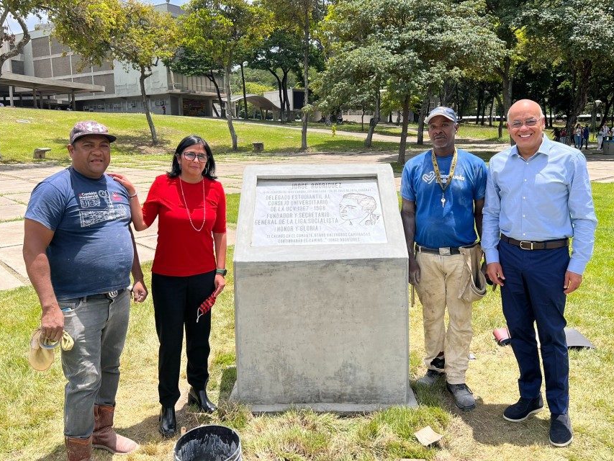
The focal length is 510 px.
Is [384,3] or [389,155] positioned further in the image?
[389,155]

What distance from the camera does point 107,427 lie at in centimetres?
303

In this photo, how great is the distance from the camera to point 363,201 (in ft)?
11.4

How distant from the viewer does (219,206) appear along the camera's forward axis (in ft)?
10.6

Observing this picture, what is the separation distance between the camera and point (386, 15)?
17.6 metres

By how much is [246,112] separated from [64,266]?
4916 centimetres

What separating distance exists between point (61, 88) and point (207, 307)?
1848 inches

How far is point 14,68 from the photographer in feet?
198

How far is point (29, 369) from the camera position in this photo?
154 inches

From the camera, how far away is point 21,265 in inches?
259

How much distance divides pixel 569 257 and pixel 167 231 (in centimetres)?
239

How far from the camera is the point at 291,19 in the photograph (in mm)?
25449

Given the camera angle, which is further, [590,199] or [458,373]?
[458,373]

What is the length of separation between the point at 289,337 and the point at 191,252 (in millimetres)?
829

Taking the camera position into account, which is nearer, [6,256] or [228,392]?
[228,392]

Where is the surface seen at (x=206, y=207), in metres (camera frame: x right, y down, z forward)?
(-0.62, -0.14, 3.11)

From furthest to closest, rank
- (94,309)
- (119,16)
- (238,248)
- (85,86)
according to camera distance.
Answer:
(85,86), (119,16), (238,248), (94,309)

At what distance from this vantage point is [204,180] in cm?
317

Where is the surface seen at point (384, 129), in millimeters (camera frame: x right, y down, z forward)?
(6771, -8896, 44472)

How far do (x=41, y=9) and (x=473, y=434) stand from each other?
2072 centimetres

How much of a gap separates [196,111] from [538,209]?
5833cm

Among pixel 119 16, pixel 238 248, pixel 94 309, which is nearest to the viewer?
pixel 94 309

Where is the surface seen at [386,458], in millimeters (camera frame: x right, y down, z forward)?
(453, 1302, 2891)
